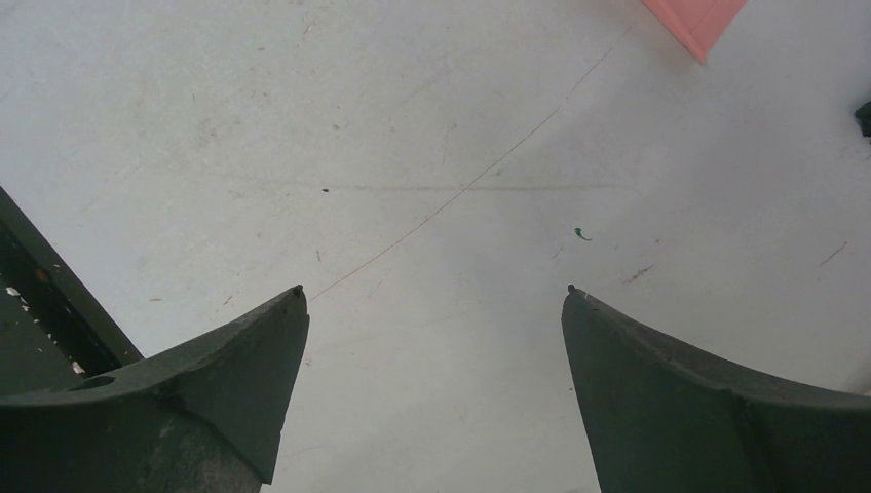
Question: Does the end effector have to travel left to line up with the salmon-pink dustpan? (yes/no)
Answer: no

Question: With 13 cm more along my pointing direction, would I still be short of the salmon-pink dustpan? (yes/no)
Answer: yes

